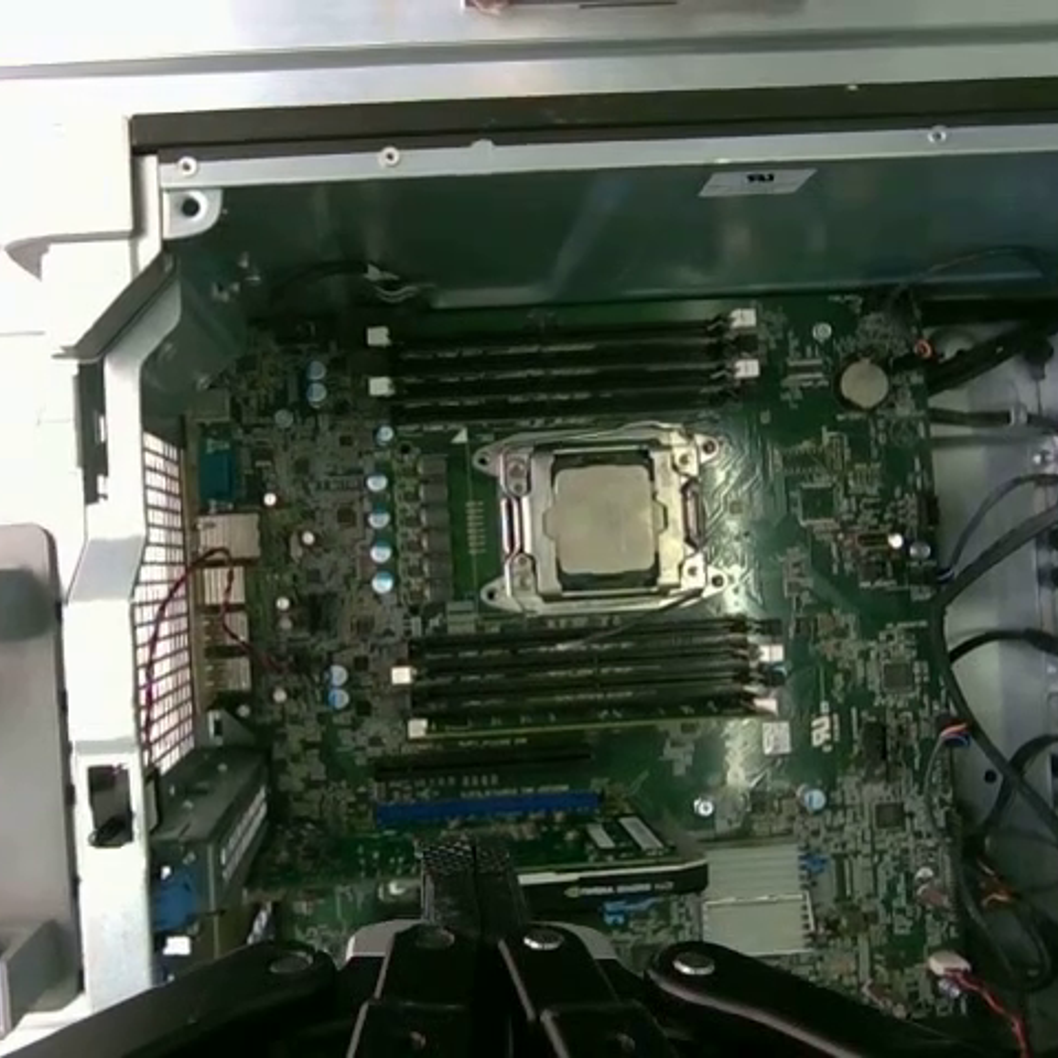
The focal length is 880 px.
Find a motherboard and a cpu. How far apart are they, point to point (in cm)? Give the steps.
Motherboard: pixel (816, 728), depth ≈ 36.2 cm
Cpu: pixel (602, 519), depth ≈ 35.4 cm
Gap in the image plane ≈ 12.6 cm
Depth gap = 36.2 − 35.4 = 0.8 cm
Distance = √(gap in the image plane² + depth gap²) = √(12.6² + 0.8²) = 12.6 cm
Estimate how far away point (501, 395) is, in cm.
36.2
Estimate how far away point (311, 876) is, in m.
0.294
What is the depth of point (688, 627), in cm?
35.8
